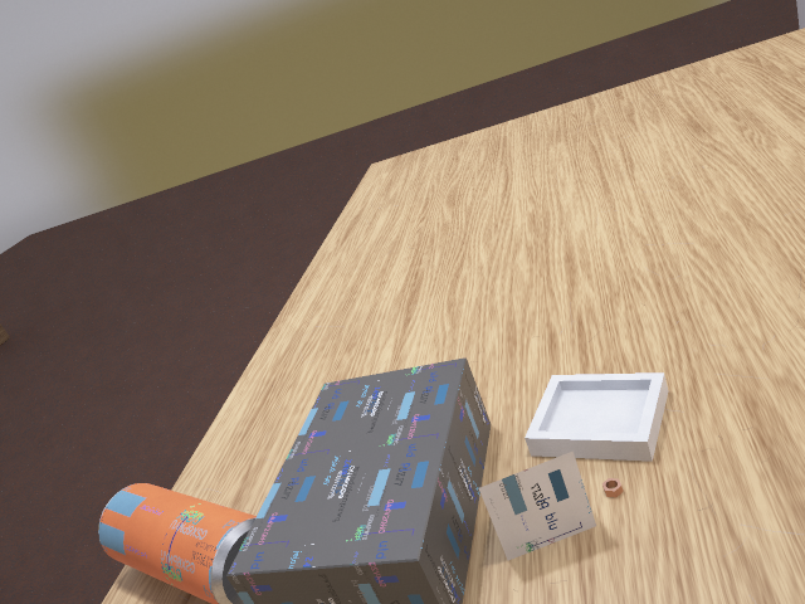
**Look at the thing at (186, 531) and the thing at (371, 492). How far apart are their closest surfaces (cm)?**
0.5

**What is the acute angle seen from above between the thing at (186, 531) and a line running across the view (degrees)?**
35

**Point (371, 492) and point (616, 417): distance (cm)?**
16.5

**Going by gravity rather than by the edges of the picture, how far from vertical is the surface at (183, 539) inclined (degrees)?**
63

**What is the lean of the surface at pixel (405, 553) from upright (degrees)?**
89

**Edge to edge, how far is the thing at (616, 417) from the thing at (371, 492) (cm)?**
3.0

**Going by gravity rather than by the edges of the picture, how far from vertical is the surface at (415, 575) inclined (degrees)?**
0

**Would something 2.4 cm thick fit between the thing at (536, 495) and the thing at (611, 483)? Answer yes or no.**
no

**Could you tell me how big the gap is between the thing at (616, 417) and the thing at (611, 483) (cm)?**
2.0

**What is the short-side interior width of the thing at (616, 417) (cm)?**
5.1

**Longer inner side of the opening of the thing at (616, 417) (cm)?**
6.1

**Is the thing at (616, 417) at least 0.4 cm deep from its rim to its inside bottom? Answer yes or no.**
yes

